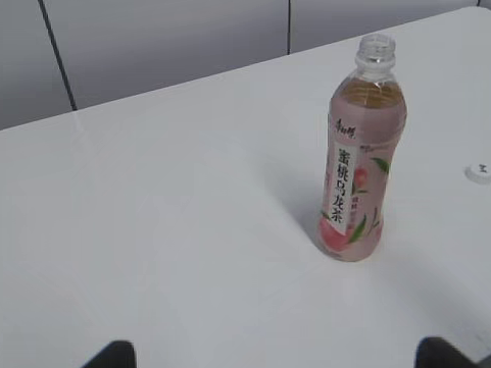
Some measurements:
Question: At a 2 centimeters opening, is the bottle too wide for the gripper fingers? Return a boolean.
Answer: true

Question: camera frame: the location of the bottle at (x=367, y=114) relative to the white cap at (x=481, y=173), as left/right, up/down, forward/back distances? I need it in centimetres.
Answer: left by 16.8, up by 2.4, back by 19.4

